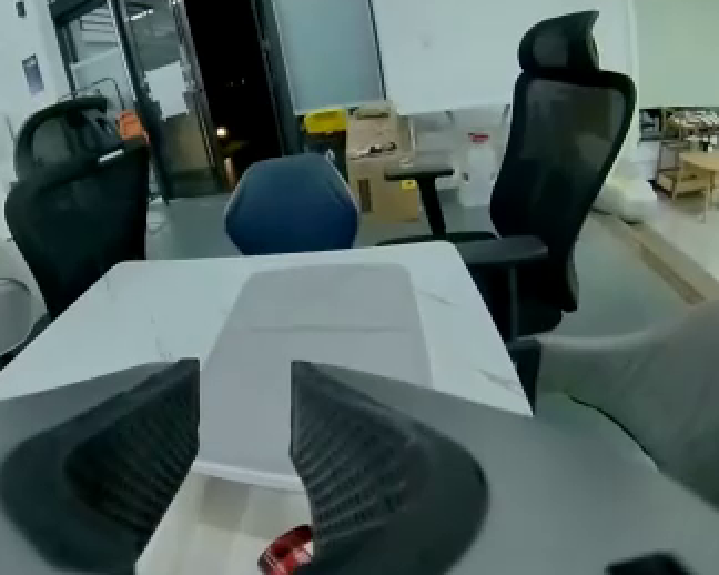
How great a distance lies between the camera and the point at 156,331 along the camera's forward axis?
45.2cm

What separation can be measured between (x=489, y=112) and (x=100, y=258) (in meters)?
2.591

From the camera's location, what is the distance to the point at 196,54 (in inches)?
93.78

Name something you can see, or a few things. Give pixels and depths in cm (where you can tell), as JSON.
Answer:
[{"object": "bottle", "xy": [287, 560]}, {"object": "box", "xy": [327, 336], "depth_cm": 32.4}]

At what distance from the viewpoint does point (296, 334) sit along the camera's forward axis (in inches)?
12.87

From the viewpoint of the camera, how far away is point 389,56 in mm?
2381

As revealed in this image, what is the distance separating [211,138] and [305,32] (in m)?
1.400

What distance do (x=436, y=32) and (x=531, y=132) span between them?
6.703 ft

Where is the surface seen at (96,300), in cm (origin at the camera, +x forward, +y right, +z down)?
(51.0, -47.7, 5.1)

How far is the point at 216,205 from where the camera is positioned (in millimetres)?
3017

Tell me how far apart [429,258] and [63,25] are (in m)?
4.546

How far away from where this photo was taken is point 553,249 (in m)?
0.850

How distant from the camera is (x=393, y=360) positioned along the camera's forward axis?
0.299 m

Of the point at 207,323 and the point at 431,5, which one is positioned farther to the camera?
the point at 431,5

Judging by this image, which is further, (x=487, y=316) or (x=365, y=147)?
(x=365, y=147)

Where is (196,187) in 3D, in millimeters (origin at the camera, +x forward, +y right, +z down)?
(3198, -1732, -1037)

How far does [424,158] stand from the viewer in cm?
247.5

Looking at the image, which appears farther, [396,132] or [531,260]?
[396,132]
